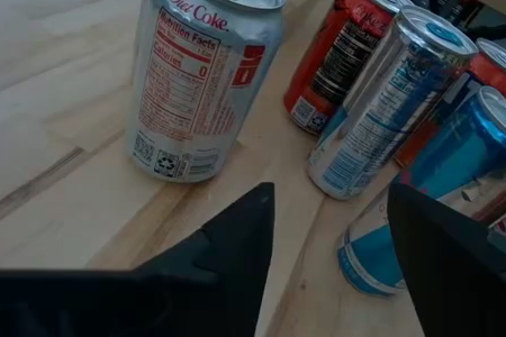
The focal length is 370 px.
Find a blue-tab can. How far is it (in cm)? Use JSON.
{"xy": [424, 49], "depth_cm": 19.6}
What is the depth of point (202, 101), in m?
0.177
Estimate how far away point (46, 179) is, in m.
0.193
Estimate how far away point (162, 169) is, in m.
0.208
